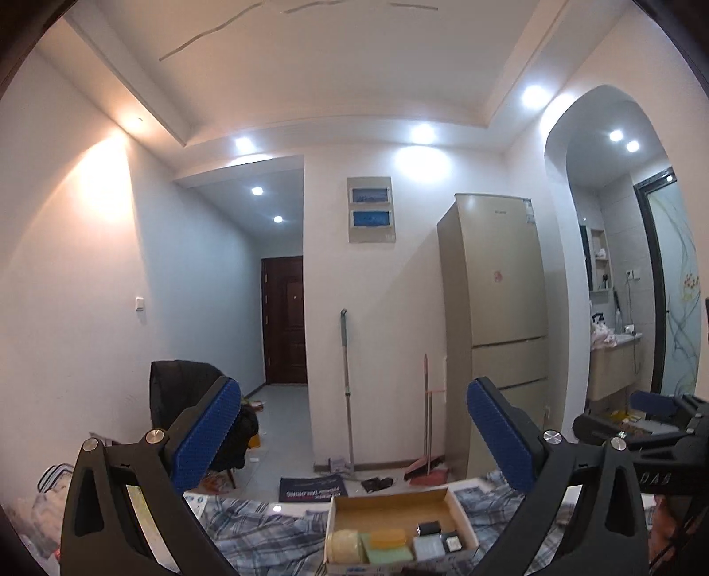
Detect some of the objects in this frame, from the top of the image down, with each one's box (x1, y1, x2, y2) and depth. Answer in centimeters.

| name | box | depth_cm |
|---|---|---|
| beige refrigerator | [437, 194, 548, 479] | 129.1 |
| brown door | [262, 257, 307, 384] | 440.2 |
| mop | [330, 309, 354, 477] | 165.4 |
| mop | [404, 355, 448, 486] | 146.8 |
| pink dustpan | [404, 456, 444, 481] | 146.2 |
| pink dustpan | [409, 468, 449, 486] | 141.7 |
| dark doormat | [279, 475, 348, 503] | 143.1 |
| cardboard box | [324, 489, 478, 576] | 41.1 |

